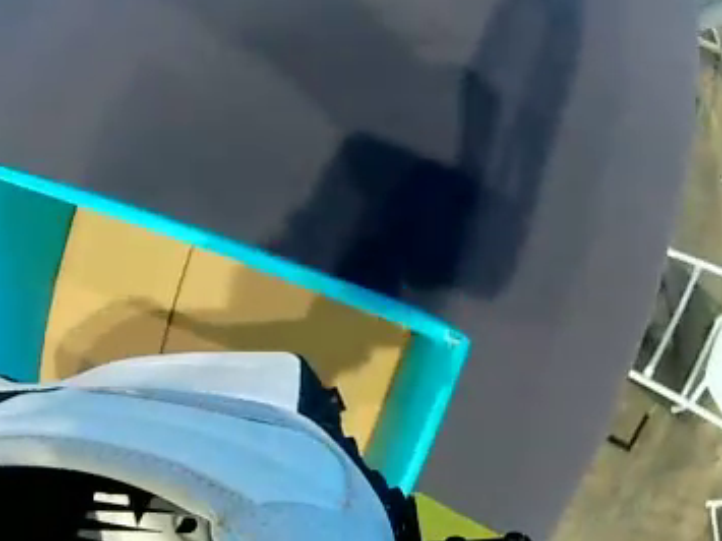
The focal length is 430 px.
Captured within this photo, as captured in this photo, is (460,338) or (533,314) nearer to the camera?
(460,338)

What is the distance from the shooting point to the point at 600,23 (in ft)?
1.28

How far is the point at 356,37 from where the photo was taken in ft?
1.25

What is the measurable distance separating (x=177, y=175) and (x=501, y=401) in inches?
14.66

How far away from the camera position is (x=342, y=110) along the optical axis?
1.242 ft

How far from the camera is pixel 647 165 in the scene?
0.39 m

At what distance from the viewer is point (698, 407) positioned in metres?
0.85

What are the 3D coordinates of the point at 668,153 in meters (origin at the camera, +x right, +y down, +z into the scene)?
(0.345, -0.149, 0.390)

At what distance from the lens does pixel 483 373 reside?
0.38 metres

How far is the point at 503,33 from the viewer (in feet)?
1.26

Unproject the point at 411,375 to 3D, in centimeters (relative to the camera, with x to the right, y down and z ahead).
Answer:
(3.8, 7.9, 31.6)

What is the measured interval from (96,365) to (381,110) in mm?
365

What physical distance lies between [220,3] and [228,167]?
19.6 centimetres

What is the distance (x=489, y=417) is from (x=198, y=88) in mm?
426

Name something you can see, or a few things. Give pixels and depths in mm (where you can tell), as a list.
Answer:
- empty box (206, 291): 367 mm
- shoe (143, 505)

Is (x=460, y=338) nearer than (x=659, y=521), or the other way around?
(x=460, y=338)

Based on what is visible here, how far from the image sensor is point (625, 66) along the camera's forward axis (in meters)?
0.39
